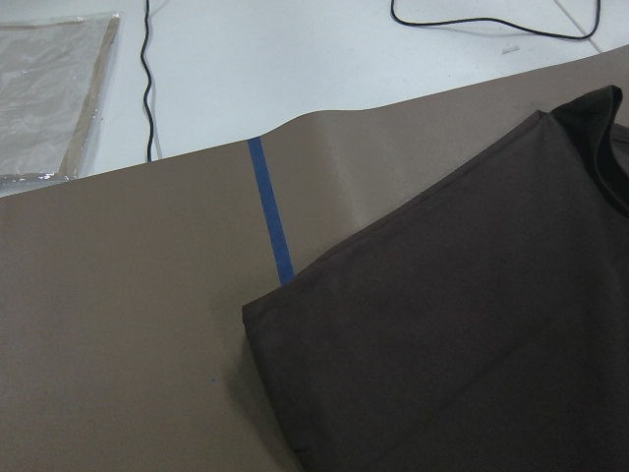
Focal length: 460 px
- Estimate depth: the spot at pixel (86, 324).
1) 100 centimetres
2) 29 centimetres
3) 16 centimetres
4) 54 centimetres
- 2) 29 centimetres
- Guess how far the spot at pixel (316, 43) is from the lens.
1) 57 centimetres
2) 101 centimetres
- 1) 57 centimetres
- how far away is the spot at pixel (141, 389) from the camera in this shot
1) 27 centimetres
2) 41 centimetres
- 1) 27 centimetres
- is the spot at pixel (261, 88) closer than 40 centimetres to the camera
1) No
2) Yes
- 1) No
